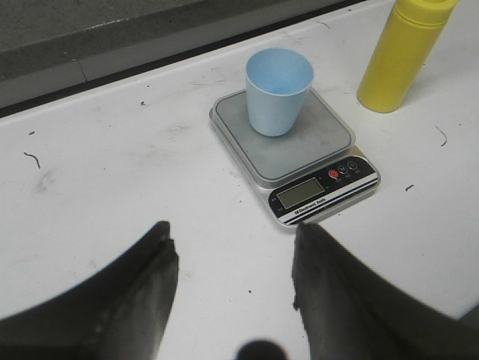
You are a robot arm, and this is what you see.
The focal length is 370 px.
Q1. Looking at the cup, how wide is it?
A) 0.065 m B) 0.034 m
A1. A

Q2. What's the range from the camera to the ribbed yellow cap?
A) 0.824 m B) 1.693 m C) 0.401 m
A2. C

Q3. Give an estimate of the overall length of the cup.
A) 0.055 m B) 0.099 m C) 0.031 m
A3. B

